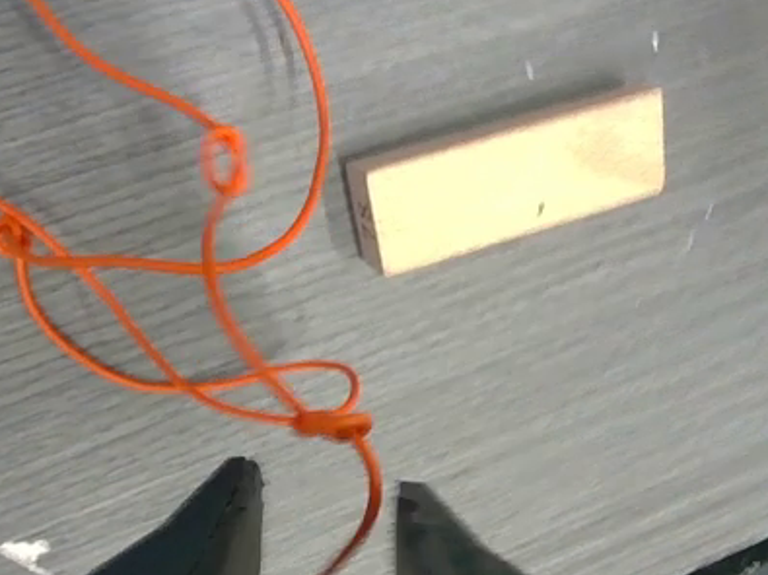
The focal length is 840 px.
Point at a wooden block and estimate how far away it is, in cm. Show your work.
Pixel: (469, 189)
Endpoints: (355, 222), (661, 140)
Apparent size = √((661 - 355)² + (222 - 140)²) = 317 px
Real size ≈ 7.6 cm
Distance = focal length × real size / apparent size = 840 × 7.6 / 317 = 20.1 cm
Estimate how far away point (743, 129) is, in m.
0.221
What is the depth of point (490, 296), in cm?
21.7
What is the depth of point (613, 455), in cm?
25.1
